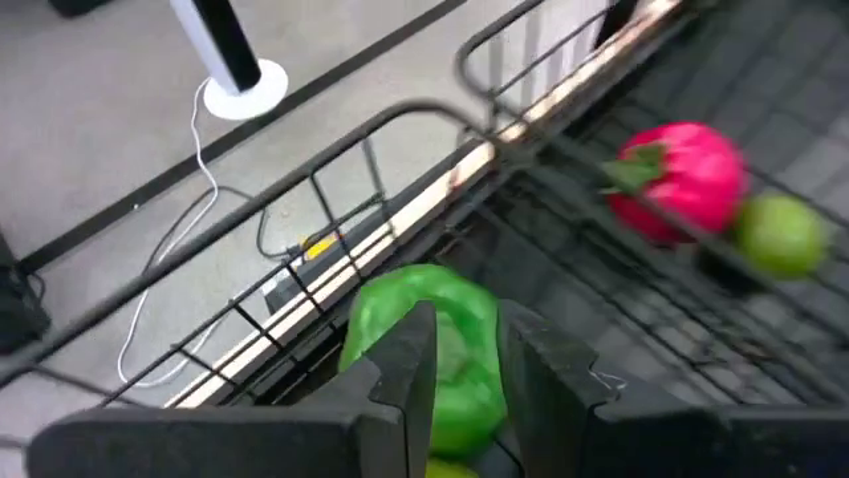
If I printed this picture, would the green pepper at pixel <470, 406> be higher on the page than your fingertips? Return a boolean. false
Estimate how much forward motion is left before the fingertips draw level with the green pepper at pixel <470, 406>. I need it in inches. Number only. 1.4
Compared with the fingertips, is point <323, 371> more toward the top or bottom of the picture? bottom
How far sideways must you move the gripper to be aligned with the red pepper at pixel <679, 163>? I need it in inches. 4.8 right
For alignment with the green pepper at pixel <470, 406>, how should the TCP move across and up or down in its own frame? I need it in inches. 0.2 right, 2.4 down
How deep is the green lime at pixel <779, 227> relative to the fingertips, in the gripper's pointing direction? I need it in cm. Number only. 12.1
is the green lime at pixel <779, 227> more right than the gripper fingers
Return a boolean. true
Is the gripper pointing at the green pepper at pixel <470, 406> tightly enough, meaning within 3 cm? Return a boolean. false
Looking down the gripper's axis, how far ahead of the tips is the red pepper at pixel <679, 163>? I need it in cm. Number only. 12.9
